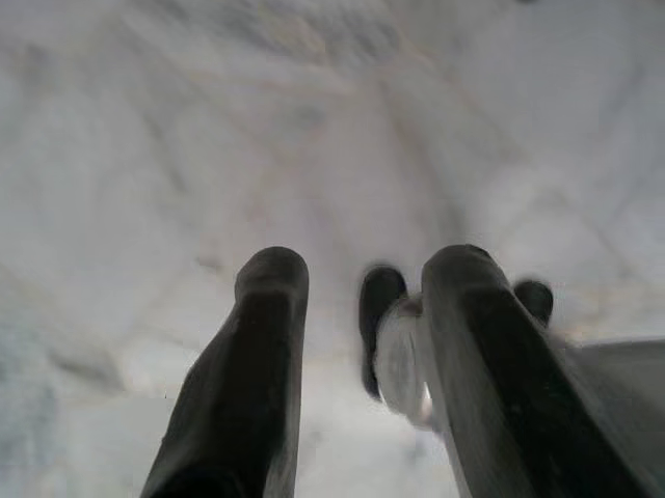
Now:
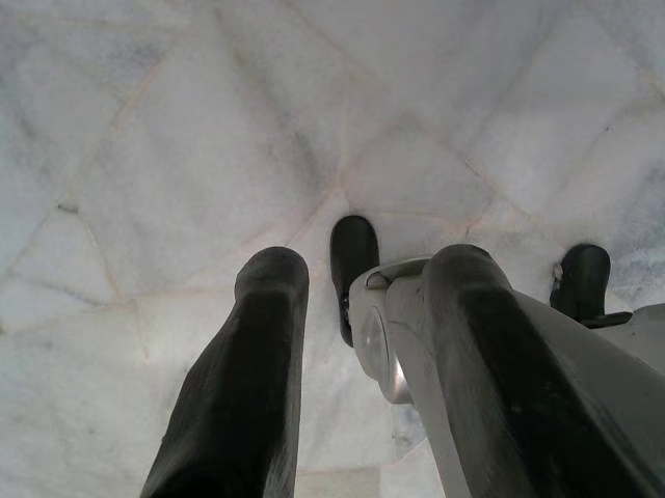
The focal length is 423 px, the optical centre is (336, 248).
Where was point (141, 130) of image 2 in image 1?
[296, 190]
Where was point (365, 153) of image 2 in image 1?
[512, 226]
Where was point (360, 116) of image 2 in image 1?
[510, 192]
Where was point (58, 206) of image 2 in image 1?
[199, 261]
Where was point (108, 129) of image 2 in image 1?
[262, 186]
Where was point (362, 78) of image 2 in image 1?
[515, 156]
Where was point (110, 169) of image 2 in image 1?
[259, 227]
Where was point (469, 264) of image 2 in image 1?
on the gripper
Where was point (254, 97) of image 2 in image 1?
[411, 166]
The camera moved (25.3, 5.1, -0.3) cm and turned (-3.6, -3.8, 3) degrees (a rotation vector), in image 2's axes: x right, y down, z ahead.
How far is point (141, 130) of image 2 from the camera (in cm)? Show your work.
Same point in image 1: (296, 190)
Lens distortion: small
Corrected for the turn = (296, 190) rotated by (3.6, 3.8, -3) degrees = (320, 164)
Shift in x = 320 − 141 = 179 px
Pixels from centre = 320 − 336 = -16 px
Depth = (focal length × move right − pixels from centre × move ahead) ÷ shift = (423 × 25.3 − (-16) × (-0.3)) ÷ 179 = (10701.9 − 4.8) ÷ 179 = 10697.1 ÷ 179 = 59.8 cm
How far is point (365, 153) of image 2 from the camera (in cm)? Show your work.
Same point in image 1: (512, 226)
Lens distortion: small
Corrected for the turn = (512, 226) rotated by (3.6, 3.8, -3) degrees = (545, 188)
Shift in x = 545 − 365 = 180 px
Pixels from centre = 545 − 336 = 209 px
Depth = (focal length × move right − pixels from centre × move ahead) ÷ shift = (423 × 25.3 − 209 × (-0.3)) ÷ 180 = (10701.9 − (-62.7)) ÷ 180 = 10764.6 ÷ 180 = 59.8 cm
